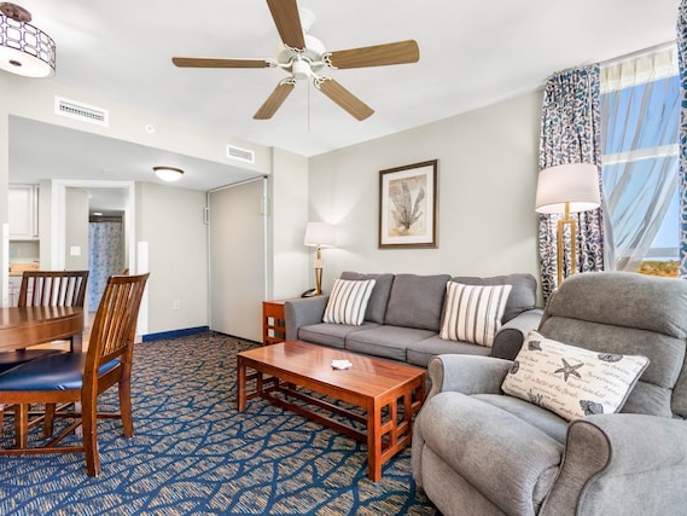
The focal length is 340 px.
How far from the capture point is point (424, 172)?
332 cm

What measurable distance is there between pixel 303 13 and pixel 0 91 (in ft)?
7.28

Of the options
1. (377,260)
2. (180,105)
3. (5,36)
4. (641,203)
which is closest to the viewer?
(5,36)

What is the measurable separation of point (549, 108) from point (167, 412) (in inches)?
140

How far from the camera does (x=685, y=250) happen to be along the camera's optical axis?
5.42 ft

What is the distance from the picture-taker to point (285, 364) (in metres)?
2.18

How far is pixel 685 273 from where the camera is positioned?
164 cm

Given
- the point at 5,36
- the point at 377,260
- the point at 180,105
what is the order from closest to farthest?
the point at 5,36
the point at 180,105
the point at 377,260

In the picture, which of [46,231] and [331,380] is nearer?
[331,380]

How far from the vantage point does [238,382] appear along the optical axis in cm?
239

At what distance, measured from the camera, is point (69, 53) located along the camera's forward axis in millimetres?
2260

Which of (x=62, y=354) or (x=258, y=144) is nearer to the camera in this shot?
(x=62, y=354)

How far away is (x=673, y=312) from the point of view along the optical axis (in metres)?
1.31

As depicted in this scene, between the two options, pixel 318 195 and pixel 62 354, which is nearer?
pixel 62 354

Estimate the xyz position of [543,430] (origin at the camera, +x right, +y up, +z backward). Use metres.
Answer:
(0.71, -0.61, -1.18)

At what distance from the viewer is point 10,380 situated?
1647 millimetres

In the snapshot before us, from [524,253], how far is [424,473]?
1.98m

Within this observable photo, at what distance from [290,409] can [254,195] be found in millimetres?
2823

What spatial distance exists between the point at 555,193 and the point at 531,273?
85 centimetres

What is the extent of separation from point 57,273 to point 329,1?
2.62 m

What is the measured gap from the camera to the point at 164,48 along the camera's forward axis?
2.20 m

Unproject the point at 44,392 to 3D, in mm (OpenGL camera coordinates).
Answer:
(-1423, -638, -1646)

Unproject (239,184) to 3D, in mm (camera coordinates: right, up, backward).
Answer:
(-1394, 994, -4588)
